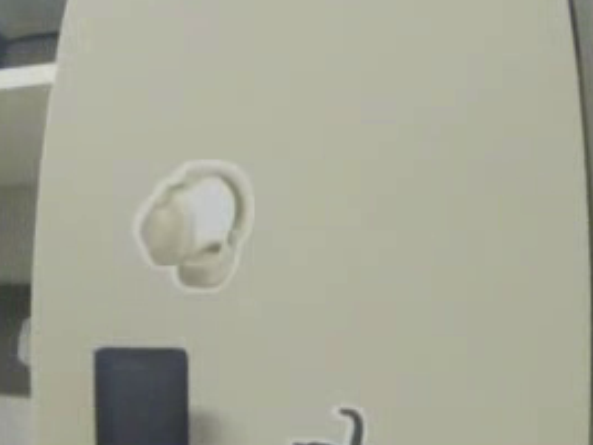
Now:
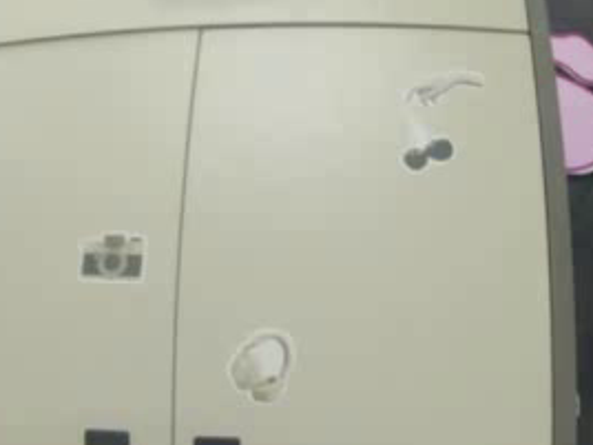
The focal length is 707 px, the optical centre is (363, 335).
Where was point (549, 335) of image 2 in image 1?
[590, 217]
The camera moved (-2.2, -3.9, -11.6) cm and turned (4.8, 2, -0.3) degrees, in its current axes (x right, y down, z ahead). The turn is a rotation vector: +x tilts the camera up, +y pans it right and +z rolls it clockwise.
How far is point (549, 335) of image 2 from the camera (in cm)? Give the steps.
In image 1: (590, 217)
Lens distortion: too large to triangulate
Depth ≈ 47.6 cm
